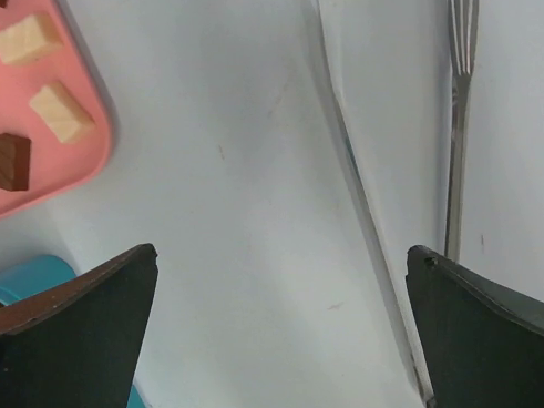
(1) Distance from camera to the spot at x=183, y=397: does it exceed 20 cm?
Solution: Yes
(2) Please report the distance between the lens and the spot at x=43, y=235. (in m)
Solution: The depth is 0.307 m.
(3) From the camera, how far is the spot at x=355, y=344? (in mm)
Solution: The camera is 297 mm from the spot at x=355, y=344.
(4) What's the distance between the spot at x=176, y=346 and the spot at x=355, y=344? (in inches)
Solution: roughly 5.0 in
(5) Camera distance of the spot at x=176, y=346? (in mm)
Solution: Close to 315 mm.
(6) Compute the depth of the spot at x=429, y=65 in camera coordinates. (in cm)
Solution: The depth is 24.9 cm.
